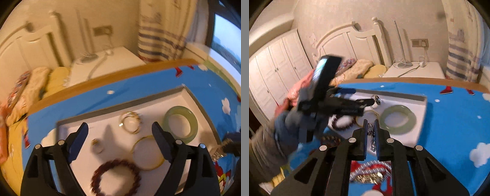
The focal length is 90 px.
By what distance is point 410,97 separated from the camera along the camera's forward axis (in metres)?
0.23

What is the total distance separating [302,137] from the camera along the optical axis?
5.81 inches

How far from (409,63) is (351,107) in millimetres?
817

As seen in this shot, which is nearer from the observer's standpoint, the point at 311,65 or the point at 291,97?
the point at 291,97

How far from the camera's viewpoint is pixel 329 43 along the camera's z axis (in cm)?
114.7

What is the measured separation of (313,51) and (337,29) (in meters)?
0.99

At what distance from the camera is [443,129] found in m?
0.15

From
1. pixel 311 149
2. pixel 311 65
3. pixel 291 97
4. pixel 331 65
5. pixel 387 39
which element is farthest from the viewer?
pixel 311 65

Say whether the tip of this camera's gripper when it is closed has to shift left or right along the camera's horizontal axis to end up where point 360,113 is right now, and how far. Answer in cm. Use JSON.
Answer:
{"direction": "left", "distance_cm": 2.1}

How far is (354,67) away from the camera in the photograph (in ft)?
3.14

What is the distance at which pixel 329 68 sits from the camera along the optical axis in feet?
0.44

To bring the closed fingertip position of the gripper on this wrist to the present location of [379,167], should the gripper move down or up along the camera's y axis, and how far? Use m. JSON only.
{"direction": "down", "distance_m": 0.090}

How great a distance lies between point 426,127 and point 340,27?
1.30 meters

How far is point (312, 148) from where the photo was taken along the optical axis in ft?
0.71

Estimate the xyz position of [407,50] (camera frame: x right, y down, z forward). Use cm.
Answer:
(38.4, -50.5, 81.1)

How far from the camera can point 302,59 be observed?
164.9 cm

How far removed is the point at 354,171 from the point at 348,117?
0.17 meters

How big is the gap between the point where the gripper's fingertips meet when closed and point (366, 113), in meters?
0.13

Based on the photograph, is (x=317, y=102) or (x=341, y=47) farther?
(x=341, y=47)

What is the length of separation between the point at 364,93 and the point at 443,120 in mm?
265

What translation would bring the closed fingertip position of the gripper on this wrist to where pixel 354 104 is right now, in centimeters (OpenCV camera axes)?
(-3.1, -2.8, 4.2)

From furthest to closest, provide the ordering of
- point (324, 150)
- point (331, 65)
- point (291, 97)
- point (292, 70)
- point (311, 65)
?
1. point (311, 65)
2. point (292, 70)
3. point (291, 97)
4. point (331, 65)
5. point (324, 150)

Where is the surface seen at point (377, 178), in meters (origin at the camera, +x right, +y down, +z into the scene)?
(0.013, 0.140, 0.122)

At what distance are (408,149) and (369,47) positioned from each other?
3.575 ft

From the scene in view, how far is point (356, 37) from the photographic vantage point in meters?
0.92

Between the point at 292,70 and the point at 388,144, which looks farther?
the point at 292,70

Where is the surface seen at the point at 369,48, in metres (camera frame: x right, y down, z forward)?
(-0.004, -0.586, 0.956)
